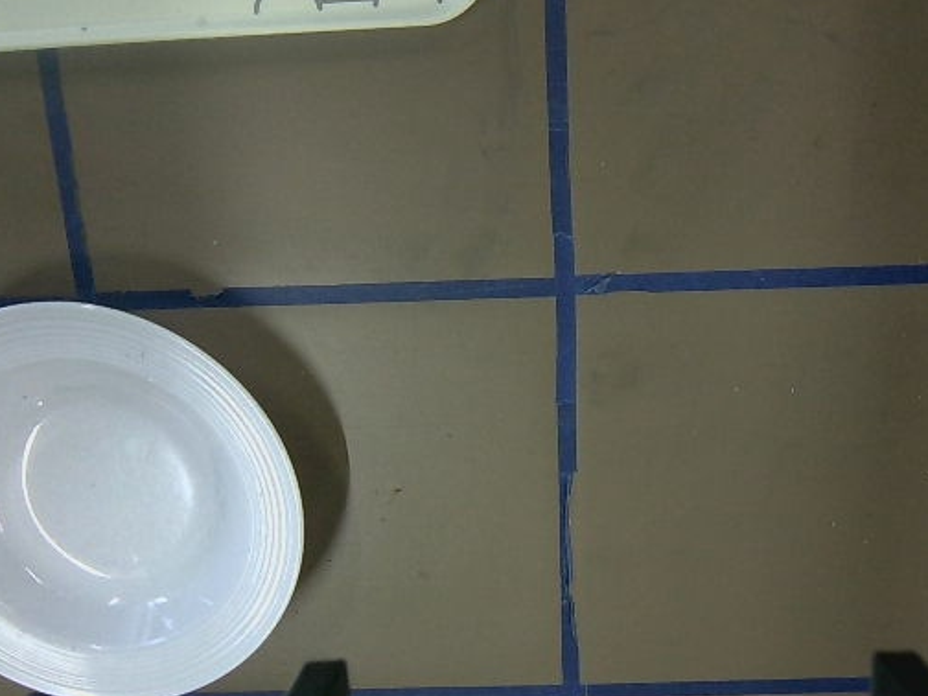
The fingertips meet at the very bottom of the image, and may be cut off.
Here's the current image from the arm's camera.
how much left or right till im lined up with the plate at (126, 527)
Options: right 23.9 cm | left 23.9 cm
left 23.9 cm

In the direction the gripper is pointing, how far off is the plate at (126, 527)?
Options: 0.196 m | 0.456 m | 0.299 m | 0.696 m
0.299 m

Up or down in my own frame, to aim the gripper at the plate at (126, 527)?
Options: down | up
down

